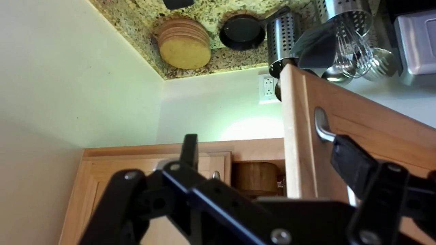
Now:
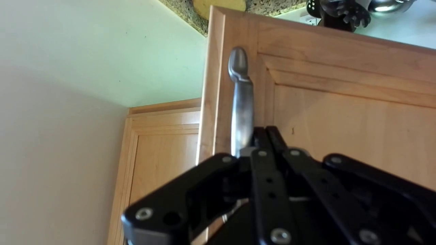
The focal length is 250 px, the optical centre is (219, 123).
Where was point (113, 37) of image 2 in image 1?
[75, 70]
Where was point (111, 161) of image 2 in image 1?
[57, 213]
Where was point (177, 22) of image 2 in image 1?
[140, 63]
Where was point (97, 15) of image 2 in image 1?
[61, 44]
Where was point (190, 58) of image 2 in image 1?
[149, 98]
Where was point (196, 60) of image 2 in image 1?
[155, 101]
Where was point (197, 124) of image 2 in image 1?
hidden
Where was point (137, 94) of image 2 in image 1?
[95, 134]
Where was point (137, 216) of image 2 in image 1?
on the gripper
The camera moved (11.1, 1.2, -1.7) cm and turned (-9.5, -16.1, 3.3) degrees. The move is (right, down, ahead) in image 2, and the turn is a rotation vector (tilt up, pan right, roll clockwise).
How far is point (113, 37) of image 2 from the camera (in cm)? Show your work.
Same point in image 1: (75, 70)
Lens distortion: small
With the camera's turn undone = (75, 70) rotated by (9.5, 16.1, -3.3) degrees = (150, 39)
Shift in x = 150 - 113 = 37 px
Pixels from centre = 150 - 219 = -69 px
Depth = (focal length * move right - pixels from centre * move ahead) / shift = (250 * 11.1 - (-69) * (-1.7)) / 37 = (2775 - 117.3) / 37 = 2657.7 / 37 = 71.8 cm
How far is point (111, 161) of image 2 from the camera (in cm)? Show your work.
Same point in image 1: (57, 213)
Lens distortion: small
With the camera's turn undone = (57, 213) rotated by (9.5, 16.1, -3.3) degrees = (151, 166)
Shift in x = 151 - 111 = 40 px
Pixels from centre = 151 - 219 = -68 px
Depth = (focal length * move right - pixels from centre * move ahead) / shift = (250 * 11.1 - (-68) * (-1.7)) / 40 = (2775 - 115.6) / 40 = 2659.4 / 40 = 66.5 cm
